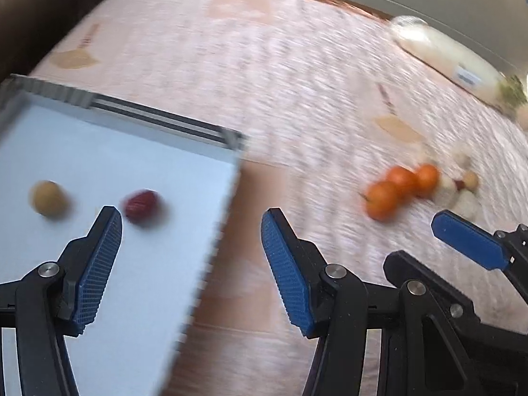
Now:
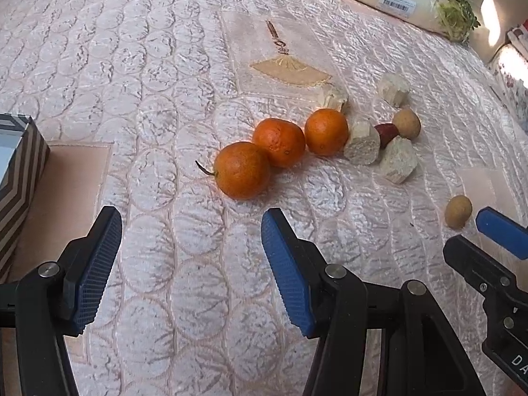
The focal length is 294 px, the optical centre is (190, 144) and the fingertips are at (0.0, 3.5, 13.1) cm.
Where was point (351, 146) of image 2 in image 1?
[437, 192]
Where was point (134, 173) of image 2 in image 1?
[307, 192]
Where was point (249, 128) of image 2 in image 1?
[377, 170]
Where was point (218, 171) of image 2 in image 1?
[371, 198]
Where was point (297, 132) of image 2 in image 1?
[412, 177]
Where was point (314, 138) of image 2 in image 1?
[420, 183]
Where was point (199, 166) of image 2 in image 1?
[349, 193]
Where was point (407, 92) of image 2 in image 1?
[470, 157]
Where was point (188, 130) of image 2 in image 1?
[339, 165]
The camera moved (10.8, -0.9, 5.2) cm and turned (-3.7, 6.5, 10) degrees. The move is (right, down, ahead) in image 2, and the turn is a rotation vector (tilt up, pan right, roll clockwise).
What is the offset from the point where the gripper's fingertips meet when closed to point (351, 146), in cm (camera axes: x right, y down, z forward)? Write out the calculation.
In image 1: (437, 192)
Lens distortion: too large to triangulate
Depth ≈ 18.1 cm
Right of the camera ≈ 11.2 cm
Down from the camera ≈ 0.1 cm
Offset = (right, down, depth) − fingertips = (11.2, 0.1, 18.1) − (0.0, 3.5, 13.1) = (11.2, -3.4, 5.0) cm
Between the fingers? no
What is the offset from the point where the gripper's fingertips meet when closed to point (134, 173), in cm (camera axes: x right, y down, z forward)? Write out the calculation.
In image 1: (307, 192)
Lens distortion: too large to triangulate
Depth ≈ 18.1 cm
Right of the camera = (x − centre x) × depth ÷ focal length = (134 − 190) × 18.1 ÷ 294 = -3.4 cm
Down from the camera = (y − centre y) × depth ÷ focal length = (173 − 144) × 18.1 ÷ 294 = 1.8 cm
Offset = (right, down, depth) − fingertips = (-3.4, 1.8, 18.1) − (0.0, 3.5, 13.1) = (-3.4, -1.7, 5.0) cm
Between the fingers? no
